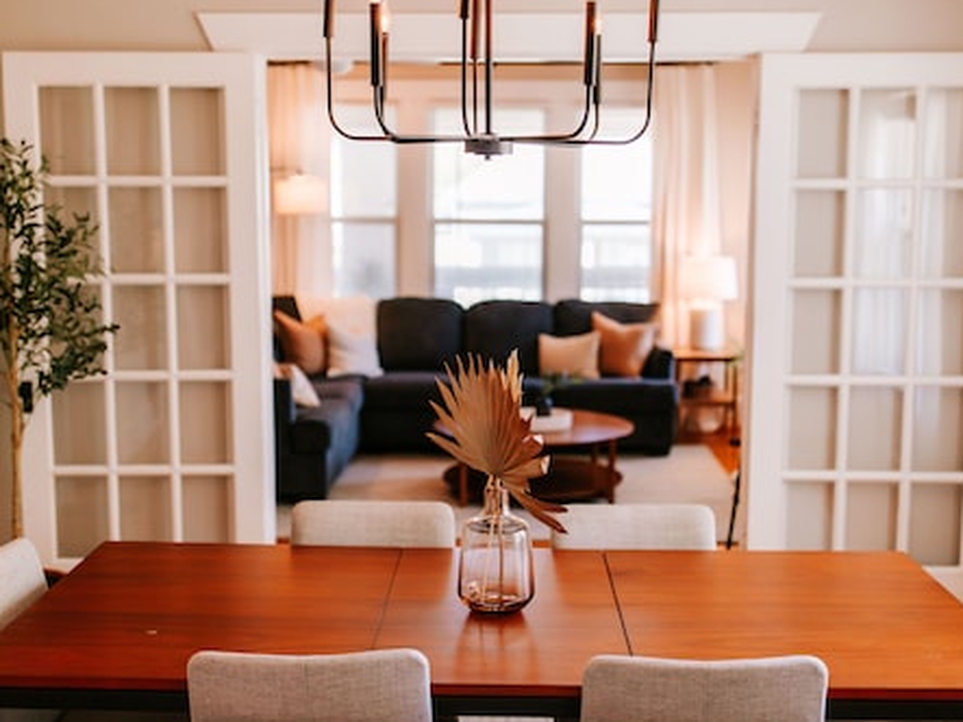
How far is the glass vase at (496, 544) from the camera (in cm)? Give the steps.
Edge pixels: (491, 477), (495, 613)
Actual span: about 28.2 cm
Span in pixels = sqrt((495 - 491)^2 + (613 - 477)^2) = 136 px
Focal length: about 1150 px
Distance from the camera = focal length * actual span / span in pixels = 1150 * 28.2 / 136 = 238.5 cm
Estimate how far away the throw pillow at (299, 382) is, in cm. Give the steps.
Edge pixels: (280, 363), (314, 407)
Actual span: about 29.8 cm
Span in pixels = sqrt((314 - 280)^2 + (407 - 363)^2) = 56 px
Distance from the camera = focal length * actual span / span in pixels = 1150 * 29.8 / 56 = 612.0 cm
